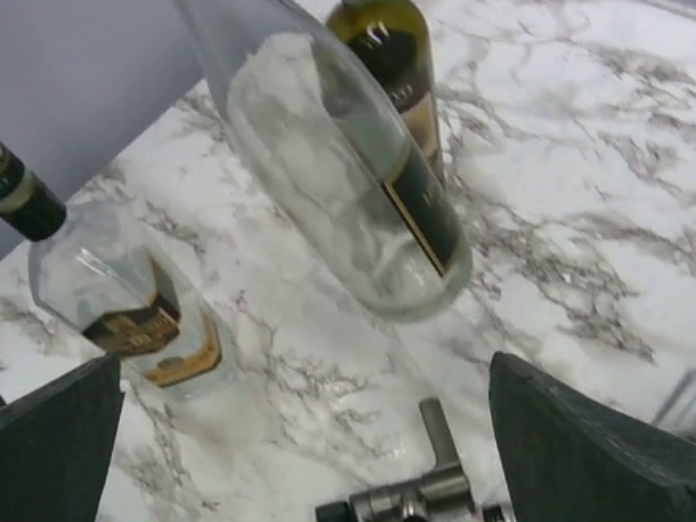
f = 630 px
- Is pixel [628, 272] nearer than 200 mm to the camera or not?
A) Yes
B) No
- B
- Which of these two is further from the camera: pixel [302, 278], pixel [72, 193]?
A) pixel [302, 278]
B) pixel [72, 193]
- B
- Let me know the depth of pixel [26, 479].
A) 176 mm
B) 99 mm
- B
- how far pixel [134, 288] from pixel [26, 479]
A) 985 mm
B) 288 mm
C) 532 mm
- B
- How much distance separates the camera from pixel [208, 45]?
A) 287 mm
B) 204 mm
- A
